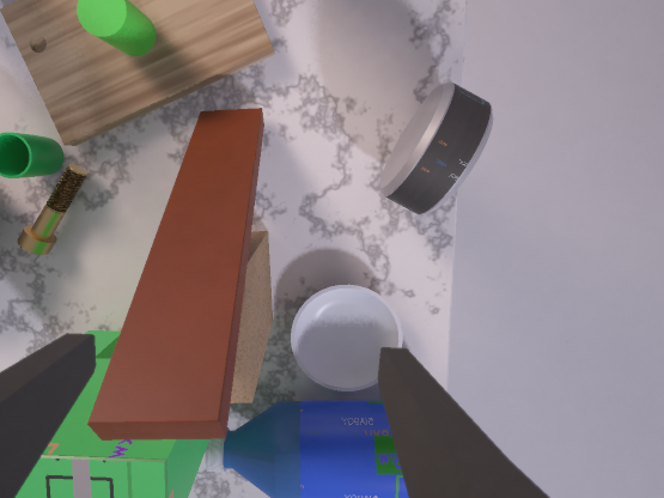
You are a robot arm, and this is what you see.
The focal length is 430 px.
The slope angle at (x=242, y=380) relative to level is 0 degrees.
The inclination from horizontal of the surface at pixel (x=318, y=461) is 23 degrees.
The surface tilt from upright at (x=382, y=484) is 89 degrees.
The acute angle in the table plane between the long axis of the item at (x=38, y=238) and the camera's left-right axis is 56 degrees.
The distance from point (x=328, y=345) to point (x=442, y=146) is 18.7 centimeters.
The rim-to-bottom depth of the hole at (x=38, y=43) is 0.6 centimeters.
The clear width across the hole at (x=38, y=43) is 1.3 centimeters.
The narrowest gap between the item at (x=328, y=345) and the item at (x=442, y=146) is 6.9 centimeters.
